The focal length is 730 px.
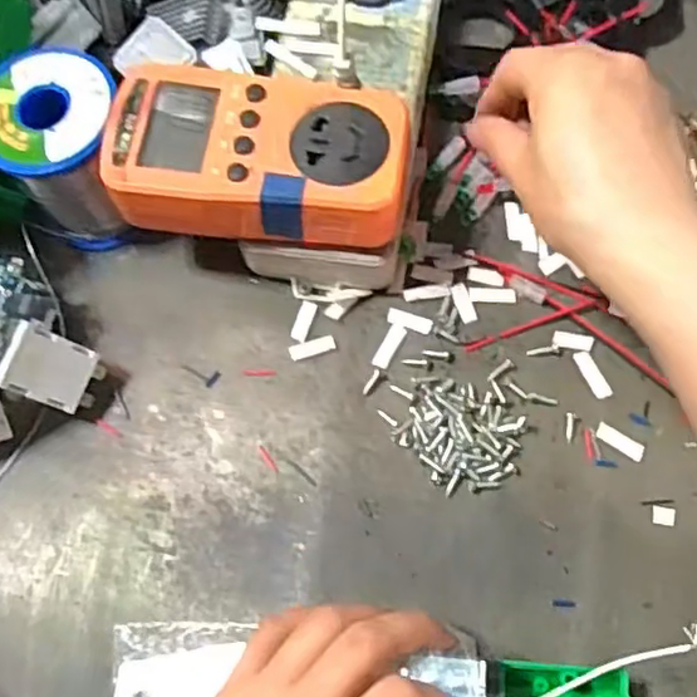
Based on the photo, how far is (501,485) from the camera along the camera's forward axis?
0.323 meters

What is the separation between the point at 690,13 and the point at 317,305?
270mm

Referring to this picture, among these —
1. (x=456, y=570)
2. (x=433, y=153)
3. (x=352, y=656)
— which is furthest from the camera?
(x=433, y=153)

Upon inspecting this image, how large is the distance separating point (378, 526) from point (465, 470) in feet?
0.155

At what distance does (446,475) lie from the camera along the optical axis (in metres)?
0.326

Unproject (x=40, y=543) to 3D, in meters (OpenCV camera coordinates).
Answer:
(-0.138, 0.091, 0.328)

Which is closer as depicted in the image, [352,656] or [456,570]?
[352,656]

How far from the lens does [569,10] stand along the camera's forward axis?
0.418 m

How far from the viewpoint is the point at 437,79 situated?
416mm

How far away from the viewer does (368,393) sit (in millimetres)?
348

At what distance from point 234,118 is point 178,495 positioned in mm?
167

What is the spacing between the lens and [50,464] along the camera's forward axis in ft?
1.134

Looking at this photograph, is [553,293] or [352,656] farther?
[553,293]

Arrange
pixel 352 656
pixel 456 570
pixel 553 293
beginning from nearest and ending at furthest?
pixel 352 656
pixel 456 570
pixel 553 293

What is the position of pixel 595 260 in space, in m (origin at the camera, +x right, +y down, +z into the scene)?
(0.091, -0.030, 0.270)

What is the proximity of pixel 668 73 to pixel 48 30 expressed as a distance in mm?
329

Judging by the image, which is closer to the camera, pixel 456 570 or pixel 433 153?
pixel 456 570

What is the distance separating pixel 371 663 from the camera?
0.814 ft

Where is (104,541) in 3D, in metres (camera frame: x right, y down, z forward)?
(-0.110, 0.090, 0.327)

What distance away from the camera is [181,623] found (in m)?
0.309

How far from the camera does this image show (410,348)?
1.165 ft

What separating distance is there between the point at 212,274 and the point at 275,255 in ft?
0.159

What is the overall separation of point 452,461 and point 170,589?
14.0 centimetres
